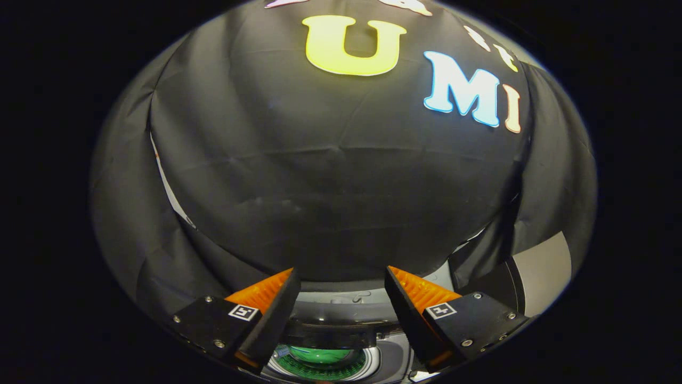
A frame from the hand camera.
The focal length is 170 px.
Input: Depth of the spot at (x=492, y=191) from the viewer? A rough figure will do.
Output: about 658 mm
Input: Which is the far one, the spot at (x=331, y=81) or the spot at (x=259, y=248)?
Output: the spot at (x=259, y=248)
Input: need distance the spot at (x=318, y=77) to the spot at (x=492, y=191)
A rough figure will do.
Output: about 945 mm
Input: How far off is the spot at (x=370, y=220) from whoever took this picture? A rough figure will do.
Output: about 701 mm
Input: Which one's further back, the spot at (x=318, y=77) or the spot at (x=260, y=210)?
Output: the spot at (x=260, y=210)
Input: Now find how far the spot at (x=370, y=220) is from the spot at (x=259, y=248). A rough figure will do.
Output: about 487 mm
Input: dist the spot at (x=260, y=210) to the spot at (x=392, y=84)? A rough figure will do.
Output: about 645 mm
